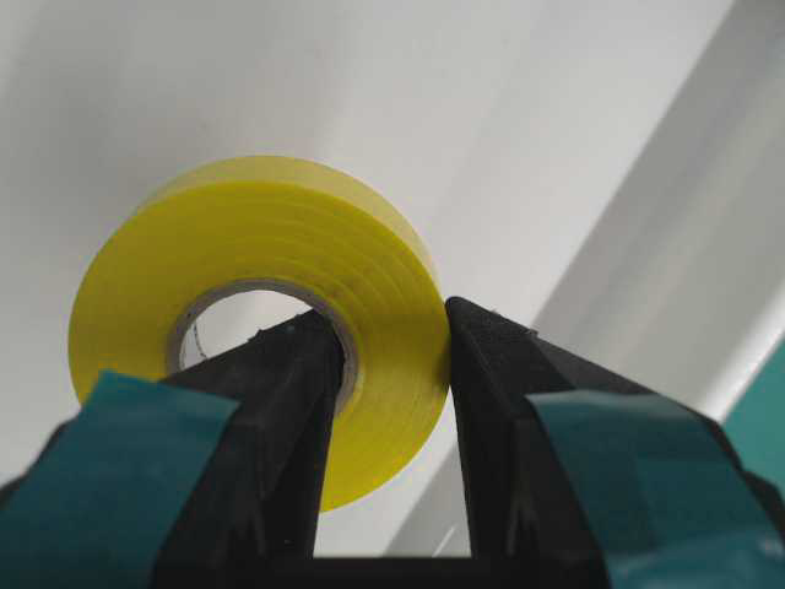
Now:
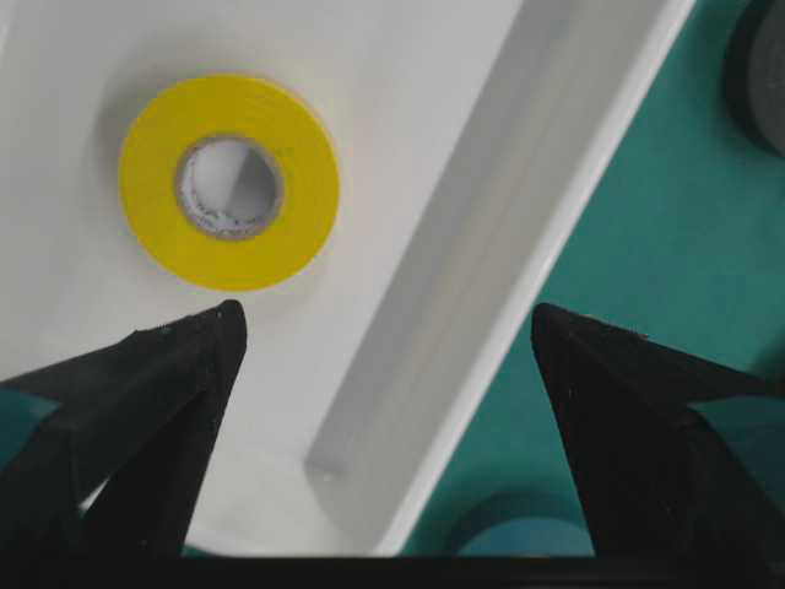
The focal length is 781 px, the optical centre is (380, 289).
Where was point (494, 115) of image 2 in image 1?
[631, 221]
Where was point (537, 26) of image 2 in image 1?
[699, 114]
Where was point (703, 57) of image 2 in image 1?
out of view
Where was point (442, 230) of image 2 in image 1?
hidden
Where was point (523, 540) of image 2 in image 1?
out of view
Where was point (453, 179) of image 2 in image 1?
[569, 296]
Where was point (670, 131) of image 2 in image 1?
out of view
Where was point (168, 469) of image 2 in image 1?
on the gripper
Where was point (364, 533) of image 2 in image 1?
out of view
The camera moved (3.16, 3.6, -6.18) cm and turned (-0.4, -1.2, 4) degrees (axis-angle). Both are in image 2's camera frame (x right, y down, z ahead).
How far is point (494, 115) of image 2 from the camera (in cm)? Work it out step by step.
In image 1: (631, 221)
Lens distortion: small
Without the rotation = (631, 221) rotated by (0.4, 1.2, -4) degrees = (644, 197)
Shift in x = 644 - 494 = 150 px
Pixels from centre = 644 - 380 = 264 px
Depth = (focal length * move right - pixels from centre * move ahead) / shift = (781 * 3.16 - 264 * (-6.18)) / 150 = (2467.96 - (-1631.52)) / 150 = 4099.48 / 150 = 27.3 cm
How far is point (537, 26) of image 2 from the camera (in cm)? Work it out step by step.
In image 1: (699, 114)
Lens distortion: small
Without the rotation = (699, 114) rotated by (0.4, 1.2, -4) degrees = (705, 84)
Shift in x = 705 - 537 = 168 px
Pixels from centre = 705 - 380 = 325 px
Depth = (focal length * move right - pixels from centre * move ahead) / shift = (781 * 3.16 - 325 * (-6.18)) / 168 = (2467.96 - (-2008.5)) / 168 = 4476.46 / 168 = 26.6 cm
